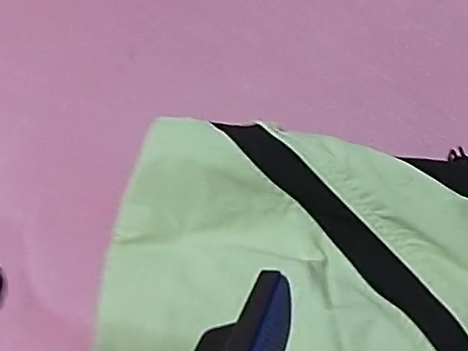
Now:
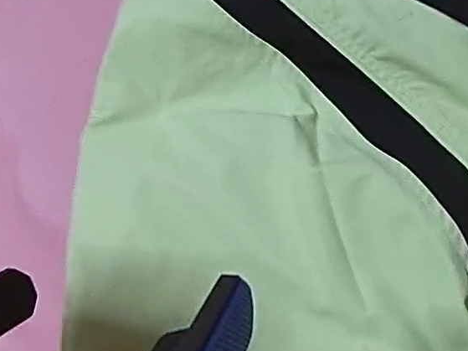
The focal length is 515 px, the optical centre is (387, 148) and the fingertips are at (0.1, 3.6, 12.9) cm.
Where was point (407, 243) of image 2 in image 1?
out of view
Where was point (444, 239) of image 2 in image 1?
out of view
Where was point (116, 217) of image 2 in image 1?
[138, 329]
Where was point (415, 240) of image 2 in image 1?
out of view
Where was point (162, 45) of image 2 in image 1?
[187, 181]
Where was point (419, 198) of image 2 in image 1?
[414, 340]
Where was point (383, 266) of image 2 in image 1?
out of view
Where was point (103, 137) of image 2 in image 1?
[128, 255]
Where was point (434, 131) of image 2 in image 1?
[426, 282]
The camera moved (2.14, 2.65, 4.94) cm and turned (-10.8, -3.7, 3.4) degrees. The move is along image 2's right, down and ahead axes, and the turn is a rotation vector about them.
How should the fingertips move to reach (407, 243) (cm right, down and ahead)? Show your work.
Match in image 1: out of view, so can't triangulate
Depth by eye ≈ 23.3 cm
Right of the camera = (x − centre x) × depth ÷ focal length = (407 − 387) × 23.3 ÷ 515 = 0.9 cm
Down from the camera = (y − centre y) × depth ÷ focal length = (243 − 148) × 23.3 ÷ 515 = 4.3 cm
Offset = (right, down, depth) − fingertips = (0.9, 4.3, 23.3) − (0.1, 3.6, 12.9) = (0.8, 0.7, 10.4) cm
Between the fingers? no
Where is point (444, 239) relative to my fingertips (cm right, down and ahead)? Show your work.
Match in image 1: out of view, so can't triangulate
Depth by eye ≈ 23.1 cm
Right of the camera = (x − centre x) × depth ÷ focal length = (444 − 387) × 23.1 ÷ 515 = 2.6 cm
Down from the camera = (y − centre y) × depth ÷ focal length = (239 − 148) × 23.1 ÷ 515 = 4.1 cm
Offset = (right, down, depth) − fingertips = (2.6, 4.1, 23.1) − (0.1, 3.6, 12.9) = (2.5, 0.5, 10.2) cm
Between the fingers? no
